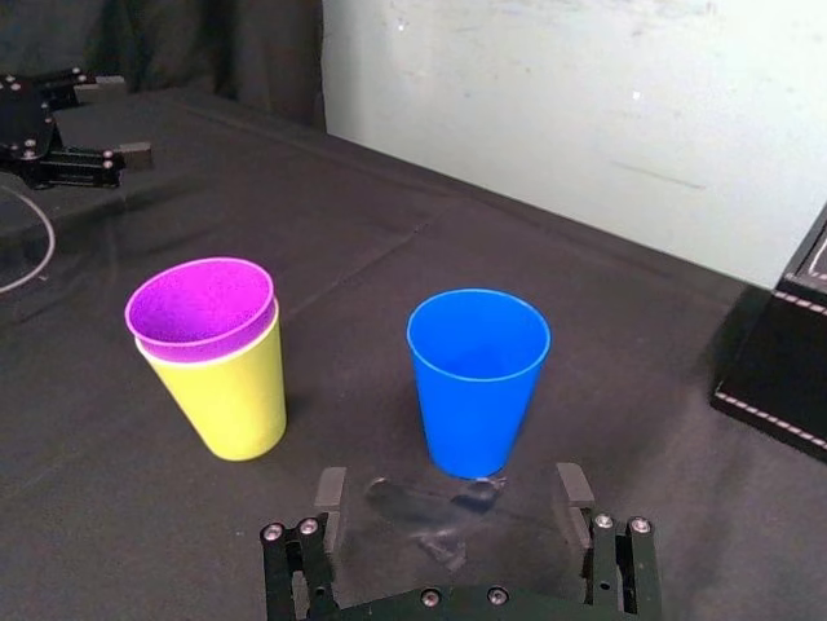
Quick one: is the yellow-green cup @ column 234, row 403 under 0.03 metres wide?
no
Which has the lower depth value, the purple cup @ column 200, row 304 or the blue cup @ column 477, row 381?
Looks like the blue cup.
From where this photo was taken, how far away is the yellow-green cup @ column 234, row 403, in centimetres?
It's roughly 23.5 centimetres from the lens.
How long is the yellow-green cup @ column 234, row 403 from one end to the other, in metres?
Around 0.101 metres, longest side.
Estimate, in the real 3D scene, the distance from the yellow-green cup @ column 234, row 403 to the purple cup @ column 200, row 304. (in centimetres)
~5.7 centimetres
